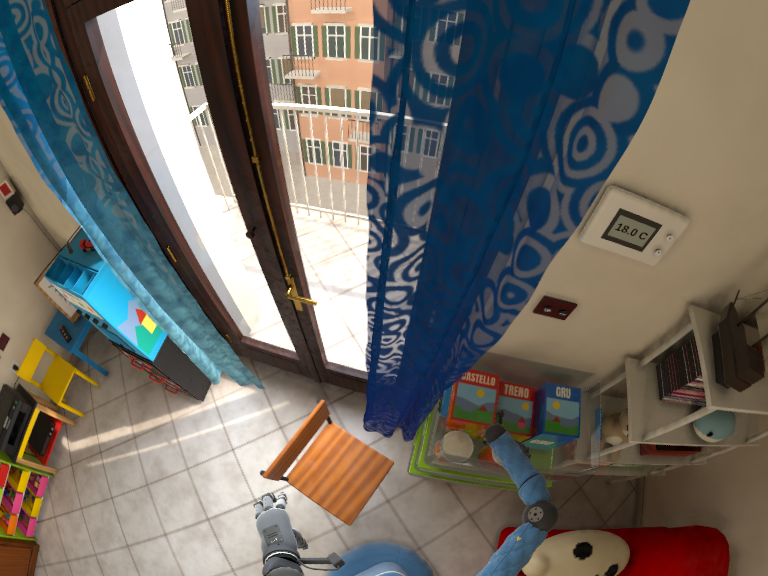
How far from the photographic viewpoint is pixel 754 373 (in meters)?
0.427

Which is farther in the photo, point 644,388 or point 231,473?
point 231,473

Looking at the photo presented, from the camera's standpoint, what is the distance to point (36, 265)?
143.8 cm

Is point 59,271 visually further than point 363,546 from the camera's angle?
No

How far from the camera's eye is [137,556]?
1217 millimetres

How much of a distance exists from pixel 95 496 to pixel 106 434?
1.507 feet

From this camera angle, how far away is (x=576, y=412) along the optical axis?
3.503 feet

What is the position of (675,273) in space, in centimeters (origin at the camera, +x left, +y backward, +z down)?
(-74.5, -64.9, -3.7)

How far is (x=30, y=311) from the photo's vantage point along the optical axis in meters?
1.426

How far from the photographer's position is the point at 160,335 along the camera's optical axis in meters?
1.399

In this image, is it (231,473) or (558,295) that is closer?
(558,295)

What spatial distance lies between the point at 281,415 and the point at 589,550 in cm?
174.7

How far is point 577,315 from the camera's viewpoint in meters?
0.893

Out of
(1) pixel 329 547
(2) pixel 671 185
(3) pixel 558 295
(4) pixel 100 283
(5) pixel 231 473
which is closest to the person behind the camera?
(2) pixel 671 185

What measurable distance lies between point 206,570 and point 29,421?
1.450 metres

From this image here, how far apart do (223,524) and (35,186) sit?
2.146 m

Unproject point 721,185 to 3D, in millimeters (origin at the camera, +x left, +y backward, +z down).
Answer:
(-690, -430, -210)

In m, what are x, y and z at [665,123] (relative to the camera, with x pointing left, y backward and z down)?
(-0.494, -0.405, -0.289)

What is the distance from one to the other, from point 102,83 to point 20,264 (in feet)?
5.862

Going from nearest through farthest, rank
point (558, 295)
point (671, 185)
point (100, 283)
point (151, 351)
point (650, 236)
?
point (671, 185) < point (650, 236) < point (558, 295) < point (100, 283) < point (151, 351)

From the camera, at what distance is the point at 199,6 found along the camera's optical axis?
1.399 feet

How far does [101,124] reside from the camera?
0.705 meters

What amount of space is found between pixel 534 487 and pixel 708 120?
0.885 meters
